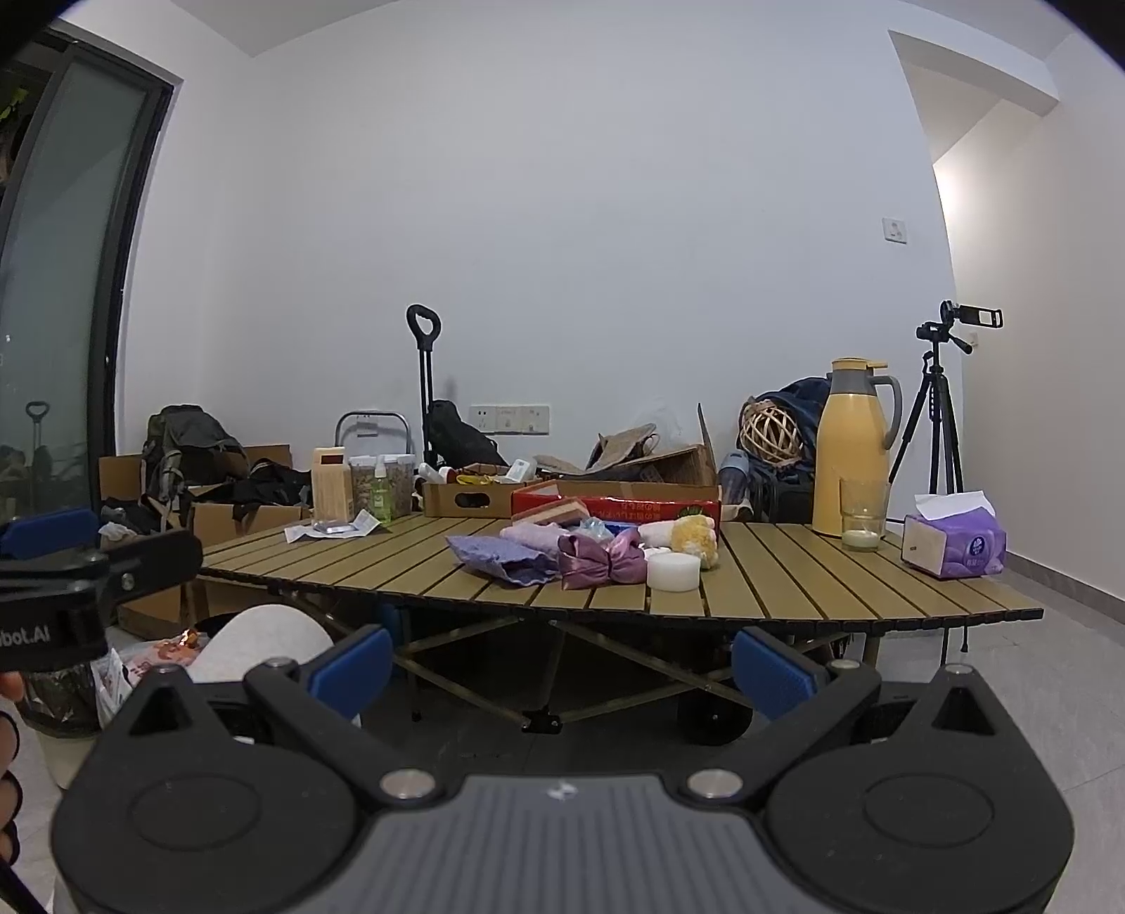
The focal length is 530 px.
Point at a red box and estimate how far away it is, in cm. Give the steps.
Location: (634, 503)
Edges: (512, 499), (720, 505)
Span in the image = √((720 − 512)² + (505 − 499)²) = 208 px
Physical span ≈ 31.5 cm
Depth = focal length × physical span / span in the image = 530 × 31.5 / 208 = 80.3 cm
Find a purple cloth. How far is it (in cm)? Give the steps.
Location: (588, 563)
Edges: (559, 565), (643, 554)
Span in the image = √((643 − 559)² + (565 − 554)²) = 85 px
Physical span ≈ 9.7 cm
Depth = focal length × physical span / span in the image = 530 × 9.7 / 85 = 60.5 cm
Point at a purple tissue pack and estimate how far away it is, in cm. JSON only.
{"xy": [967, 544], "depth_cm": 52.0}
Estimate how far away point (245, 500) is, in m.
1.117
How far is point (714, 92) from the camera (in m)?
1.312
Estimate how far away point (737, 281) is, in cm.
141.7
